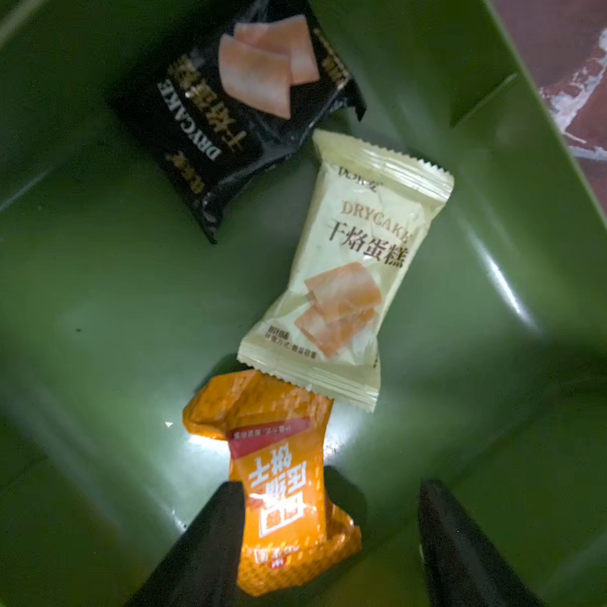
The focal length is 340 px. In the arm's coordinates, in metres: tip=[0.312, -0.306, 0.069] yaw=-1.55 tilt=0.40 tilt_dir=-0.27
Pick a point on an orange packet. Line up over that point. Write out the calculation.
Orange packet: pixel (248, 409)
Where the gripper would land: (322, 446)
Offset right in the picture ~ -0.026 m
Offset up in the picture ~ 0.012 m
Picture right, in the arm's axes = (cos(yaw), sin(yaw)) = (cos(-1.55), sin(-1.55)) = (0.021, -1.000)
Picture up, in the arm's axes = (-sin(yaw), cos(yaw)) = (1.000, 0.021)
Move = offset right * picture right + offset up * picture up = -0.026 * (0.021, -1.000) + 0.012 * (1.000, 0.021) = (0.011, 0.026) m
Target = tip + move = (0.312, -0.306) + (0.011, 0.026) = (0.323, -0.280) m
Distance to move = sqrt(0.011**2 + 0.026**2) = 0.028 m
Lined up before the move (within 0.02 m)? 0.028 >= 0.02, so no
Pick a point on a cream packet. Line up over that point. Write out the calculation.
Cream packet: pixel (380, 197)
Where the gripper would land: (322, 446)
Offset right in the picture ~ 0.021 m
Offset up in the picture ~ 0.083 m
Picture right, in the arm's axes = (cos(yaw), sin(yaw)) = (cos(-1.55), sin(-1.55)) = (0.021, -1.000)
Picture up, in the arm's axes = (-sin(yaw), cos(yaw)) = (1.000, 0.021)
Move = offset right * picture right + offset up * picture up = 0.021 * (0.021, -1.000) + 0.083 * (1.000, 0.021) = (0.083, -0.019) m
Target = tip + move = (0.312, -0.306) + (0.083, -0.019) = (0.395, -0.325) m
Distance to move = sqrt(0.083**2 + (-0.019)**2) = 0.085 m
Lined up before the move (within 0.02 m)? 0.085 >= 0.02, so no
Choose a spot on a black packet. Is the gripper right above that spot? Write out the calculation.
Black packet: pixel (215, 142)
Where the gripper would land: (322, 446)
Offset right in the picture ~ -0.034 m
Offset up in the picture ~ 0.098 m
Picture right, in the arm's axes = (cos(yaw), sin(yaw)) = (cos(-1.55), sin(-1.55)) = (0.021, -1.000)
Picture up, in the arm's axes = (-sin(yaw), cos(yaw)) = (1.000, 0.021)
Move = offset right * picture right + offset up * picture up = -0.034 * (0.021, -1.000) + 0.098 * (1.000, 0.021) = (0.097, 0.036) m
Target = tip + move = (0.312, -0.306) + (0.097, 0.036) = (0.409, -0.270) m
Distance to move = sqrt(0.097**2 + 0.036**2) = 0.103 m
Lined up (within 0.02 m)? 0.103 >= 0.02, so no
